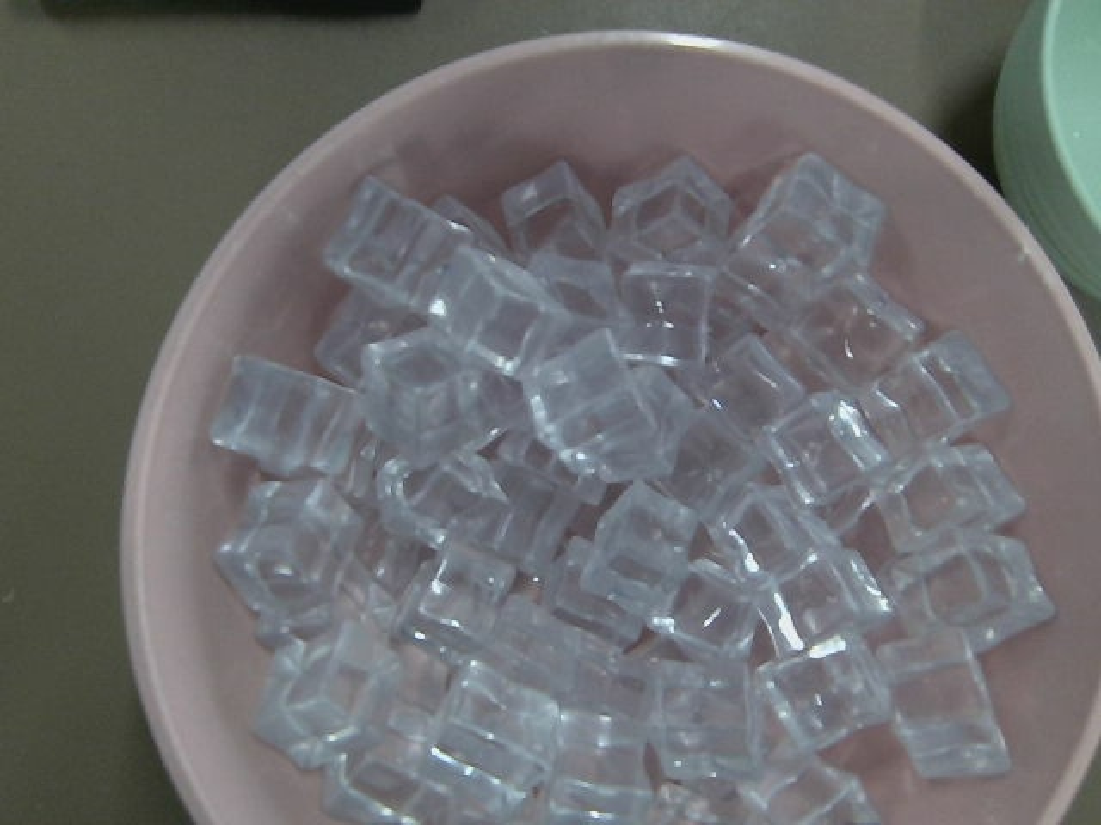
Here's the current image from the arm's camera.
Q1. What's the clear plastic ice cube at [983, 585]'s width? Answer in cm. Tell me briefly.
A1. That'd be about 3.1 centimeters.

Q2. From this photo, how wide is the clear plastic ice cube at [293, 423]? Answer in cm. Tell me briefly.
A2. Somewhere near 2.9 centimeters.

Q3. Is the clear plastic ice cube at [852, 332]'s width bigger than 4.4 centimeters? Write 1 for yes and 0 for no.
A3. 0

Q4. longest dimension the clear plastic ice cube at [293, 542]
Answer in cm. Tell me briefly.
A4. Estimated 3.6 centimeters.

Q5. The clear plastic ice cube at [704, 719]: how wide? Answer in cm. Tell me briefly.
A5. Around 2.5 centimeters across.

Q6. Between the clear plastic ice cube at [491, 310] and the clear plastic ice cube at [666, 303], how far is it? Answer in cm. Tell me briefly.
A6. It comes to 4.8 centimeters.

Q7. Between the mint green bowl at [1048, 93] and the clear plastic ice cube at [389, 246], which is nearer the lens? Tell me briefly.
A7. The clear plastic ice cube is nearer.

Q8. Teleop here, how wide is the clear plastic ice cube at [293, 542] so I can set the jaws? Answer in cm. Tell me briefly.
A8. roughly 2.6 centimeters

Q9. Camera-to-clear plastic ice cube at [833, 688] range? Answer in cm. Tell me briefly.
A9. Estimated at 18.8 centimeters.

